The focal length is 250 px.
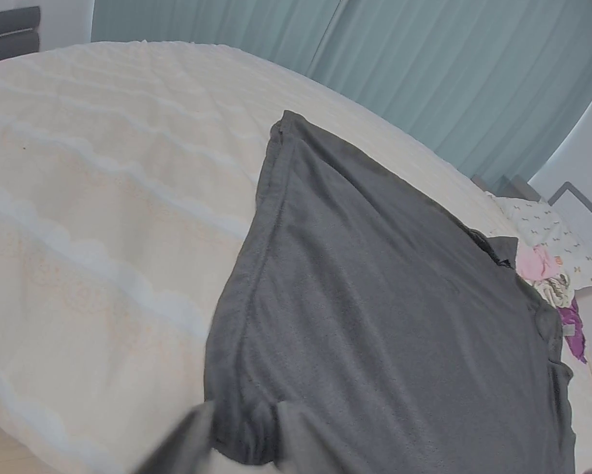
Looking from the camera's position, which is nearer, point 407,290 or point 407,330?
point 407,330

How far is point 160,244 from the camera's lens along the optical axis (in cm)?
12.9

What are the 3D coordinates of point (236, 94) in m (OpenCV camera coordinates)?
(-0.093, -0.250, 0.406)

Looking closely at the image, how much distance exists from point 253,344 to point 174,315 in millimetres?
43

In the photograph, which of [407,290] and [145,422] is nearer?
[145,422]

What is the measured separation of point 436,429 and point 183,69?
24.41 inches

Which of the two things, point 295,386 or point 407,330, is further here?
point 407,330

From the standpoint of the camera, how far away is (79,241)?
0.102 metres

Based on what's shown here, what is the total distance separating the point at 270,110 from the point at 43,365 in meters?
0.436

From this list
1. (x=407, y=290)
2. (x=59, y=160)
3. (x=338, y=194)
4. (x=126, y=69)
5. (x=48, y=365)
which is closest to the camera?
(x=48, y=365)

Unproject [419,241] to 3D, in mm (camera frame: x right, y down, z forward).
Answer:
(150, 3, 298)

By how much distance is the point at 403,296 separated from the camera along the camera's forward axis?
20.6 cm

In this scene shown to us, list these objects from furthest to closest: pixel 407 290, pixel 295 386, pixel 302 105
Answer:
1. pixel 302 105
2. pixel 407 290
3. pixel 295 386

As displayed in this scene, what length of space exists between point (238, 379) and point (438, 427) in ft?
0.461

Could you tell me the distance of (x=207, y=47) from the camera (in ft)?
2.822

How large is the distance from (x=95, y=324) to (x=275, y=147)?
0.250 m

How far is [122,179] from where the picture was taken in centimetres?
14.8

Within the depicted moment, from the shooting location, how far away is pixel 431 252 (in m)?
0.297

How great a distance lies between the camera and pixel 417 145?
1.073 meters

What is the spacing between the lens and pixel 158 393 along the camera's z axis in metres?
0.077

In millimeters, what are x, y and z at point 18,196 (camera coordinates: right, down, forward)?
(-165, -34, 96)

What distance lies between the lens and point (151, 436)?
6.5 cm

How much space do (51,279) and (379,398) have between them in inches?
7.29
